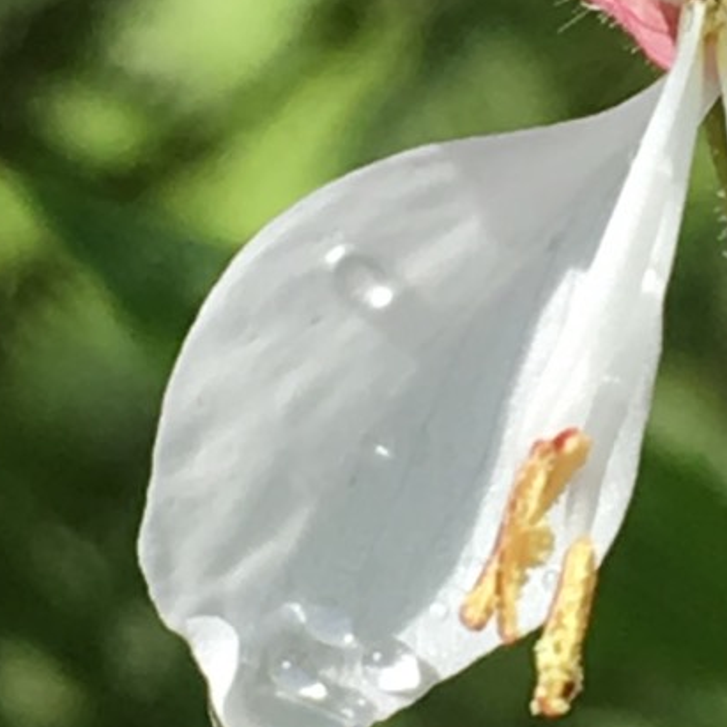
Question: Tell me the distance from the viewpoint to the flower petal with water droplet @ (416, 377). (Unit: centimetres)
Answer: 7.0

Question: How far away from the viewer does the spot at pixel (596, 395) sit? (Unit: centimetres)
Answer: 6.9

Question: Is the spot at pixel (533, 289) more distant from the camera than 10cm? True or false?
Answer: false

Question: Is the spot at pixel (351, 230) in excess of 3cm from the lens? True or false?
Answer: true

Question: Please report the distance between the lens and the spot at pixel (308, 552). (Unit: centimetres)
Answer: 7.0

